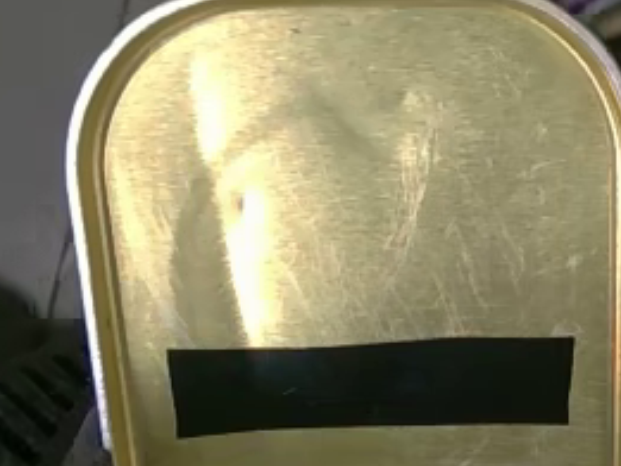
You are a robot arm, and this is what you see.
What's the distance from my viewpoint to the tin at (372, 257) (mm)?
92 mm
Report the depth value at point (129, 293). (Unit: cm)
9.5 cm
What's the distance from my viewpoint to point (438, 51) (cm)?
8.9 cm
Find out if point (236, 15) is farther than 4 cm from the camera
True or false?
true
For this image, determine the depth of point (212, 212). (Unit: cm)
9.3 cm
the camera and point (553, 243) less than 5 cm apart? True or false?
false
